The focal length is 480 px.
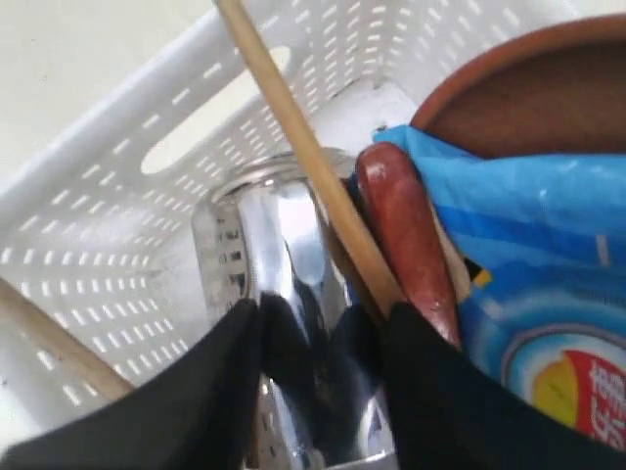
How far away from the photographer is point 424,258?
0.367ft

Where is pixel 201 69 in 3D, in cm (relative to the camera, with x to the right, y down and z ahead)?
(-2.7, -3.5, 11.6)

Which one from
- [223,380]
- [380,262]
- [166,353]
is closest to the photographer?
[223,380]

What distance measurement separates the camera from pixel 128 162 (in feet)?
0.43

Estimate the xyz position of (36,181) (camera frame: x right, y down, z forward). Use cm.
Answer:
(-6.6, -0.8, 11.6)

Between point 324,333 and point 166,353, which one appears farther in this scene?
point 166,353

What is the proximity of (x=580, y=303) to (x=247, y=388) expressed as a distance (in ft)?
0.22

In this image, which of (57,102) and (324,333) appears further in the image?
(57,102)

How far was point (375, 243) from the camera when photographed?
0.12m

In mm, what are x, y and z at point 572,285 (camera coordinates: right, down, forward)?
(50, 13, 94)

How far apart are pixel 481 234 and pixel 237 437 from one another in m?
0.07

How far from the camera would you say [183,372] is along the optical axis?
0.265 ft

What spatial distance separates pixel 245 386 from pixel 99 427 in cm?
3.8

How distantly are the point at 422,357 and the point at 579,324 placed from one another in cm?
3.3

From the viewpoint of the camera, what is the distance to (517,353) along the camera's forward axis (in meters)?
0.11

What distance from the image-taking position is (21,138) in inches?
7.69

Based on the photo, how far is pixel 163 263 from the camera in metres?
0.19

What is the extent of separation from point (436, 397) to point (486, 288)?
38 mm

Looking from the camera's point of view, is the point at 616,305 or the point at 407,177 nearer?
the point at 616,305

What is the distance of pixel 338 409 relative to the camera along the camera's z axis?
0.12 m

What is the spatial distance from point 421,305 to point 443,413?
40 mm

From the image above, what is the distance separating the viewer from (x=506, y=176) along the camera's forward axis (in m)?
0.10

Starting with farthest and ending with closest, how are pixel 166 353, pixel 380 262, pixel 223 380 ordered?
pixel 166 353, pixel 380 262, pixel 223 380
